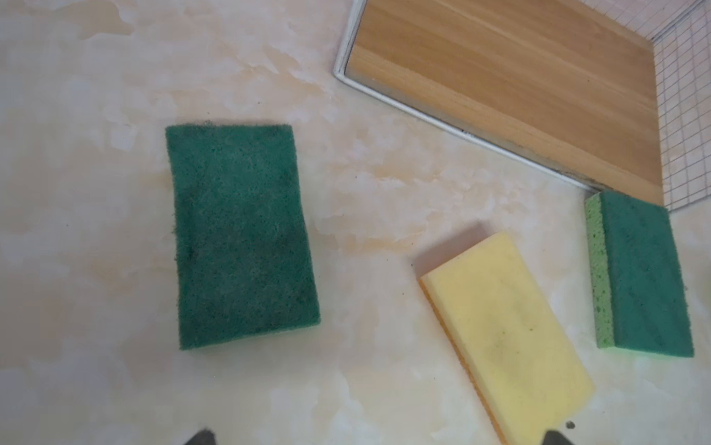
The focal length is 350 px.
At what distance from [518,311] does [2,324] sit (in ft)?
0.913

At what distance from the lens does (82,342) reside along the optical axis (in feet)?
0.583

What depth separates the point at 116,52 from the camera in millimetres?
235

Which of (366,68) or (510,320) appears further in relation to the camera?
(366,68)

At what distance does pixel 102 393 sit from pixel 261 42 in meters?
0.226

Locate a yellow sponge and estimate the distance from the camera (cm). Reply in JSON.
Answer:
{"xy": [511, 338], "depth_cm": 20.7}

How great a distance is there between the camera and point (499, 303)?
214 millimetres

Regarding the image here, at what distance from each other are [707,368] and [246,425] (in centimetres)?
35.5

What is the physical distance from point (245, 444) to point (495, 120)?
0.266 m

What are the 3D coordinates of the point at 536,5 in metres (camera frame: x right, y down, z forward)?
(0.171, -0.188, 0.333)

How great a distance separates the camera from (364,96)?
0.268 m

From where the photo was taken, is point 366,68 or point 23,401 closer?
point 23,401

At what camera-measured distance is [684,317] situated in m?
0.246

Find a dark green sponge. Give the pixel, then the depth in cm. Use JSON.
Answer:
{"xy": [241, 237], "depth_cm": 19.2}

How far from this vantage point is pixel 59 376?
171 millimetres

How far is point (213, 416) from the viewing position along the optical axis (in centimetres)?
17.8

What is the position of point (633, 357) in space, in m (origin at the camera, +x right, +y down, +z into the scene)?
(0.213, 0.096, 0.247)

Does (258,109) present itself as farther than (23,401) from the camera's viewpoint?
Yes

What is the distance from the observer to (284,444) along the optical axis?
0.180 m
